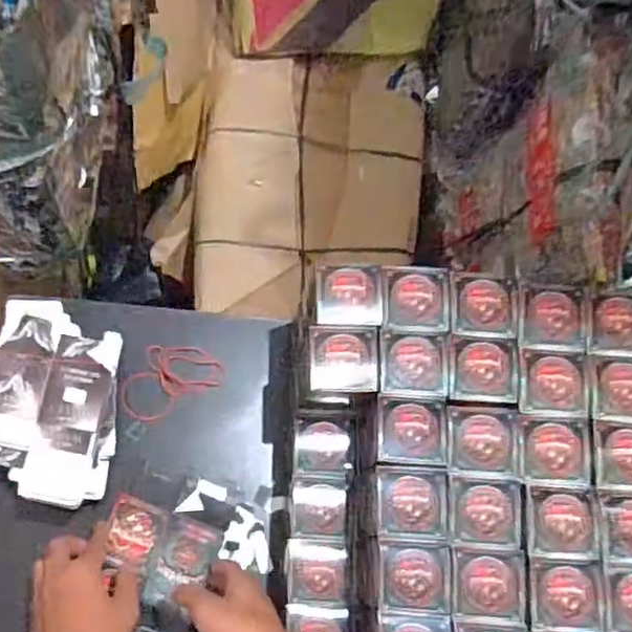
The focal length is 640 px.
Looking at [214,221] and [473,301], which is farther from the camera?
[214,221]

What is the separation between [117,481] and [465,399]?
0.339 m

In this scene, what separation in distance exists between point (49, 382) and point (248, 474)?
0.226 meters

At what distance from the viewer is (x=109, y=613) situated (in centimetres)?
47.0

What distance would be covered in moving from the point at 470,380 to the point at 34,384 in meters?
0.402

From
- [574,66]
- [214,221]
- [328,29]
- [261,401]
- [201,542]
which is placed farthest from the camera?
[328,29]

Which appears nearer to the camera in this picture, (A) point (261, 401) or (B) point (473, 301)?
(B) point (473, 301)

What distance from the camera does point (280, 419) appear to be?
2.262ft

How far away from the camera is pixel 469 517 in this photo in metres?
0.545

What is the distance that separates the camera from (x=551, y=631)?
0.520 meters

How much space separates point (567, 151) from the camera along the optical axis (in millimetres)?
960

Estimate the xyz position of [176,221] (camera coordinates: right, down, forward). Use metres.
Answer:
(-0.283, -0.172, 1.284)

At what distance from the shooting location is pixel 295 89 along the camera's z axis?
1.329 meters

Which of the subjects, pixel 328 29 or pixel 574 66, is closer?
pixel 574 66

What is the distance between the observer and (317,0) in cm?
127.4

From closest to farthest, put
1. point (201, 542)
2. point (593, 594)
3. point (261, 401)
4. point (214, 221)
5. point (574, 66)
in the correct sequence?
1. point (593, 594)
2. point (201, 542)
3. point (261, 401)
4. point (574, 66)
5. point (214, 221)

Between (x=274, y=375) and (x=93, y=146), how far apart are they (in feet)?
1.083

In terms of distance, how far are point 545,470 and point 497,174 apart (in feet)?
2.196

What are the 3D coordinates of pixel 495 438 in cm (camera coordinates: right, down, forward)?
(14.5, 11.0, 56.8)

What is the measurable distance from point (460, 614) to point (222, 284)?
746 millimetres

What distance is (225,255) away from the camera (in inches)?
45.75

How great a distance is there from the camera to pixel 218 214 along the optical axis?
1186mm

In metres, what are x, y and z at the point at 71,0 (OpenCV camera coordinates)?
(-0.203, -0.248, 0.548)
